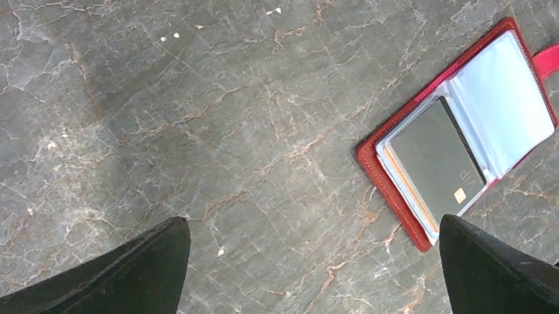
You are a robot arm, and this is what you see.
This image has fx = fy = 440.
- Along the gripper's pointing direction, would the card holder at 487,92 lie beyond a 78 millimetres advance?
= Yes
- so is the card holder at 487,92 left of the tool tip or what
= No
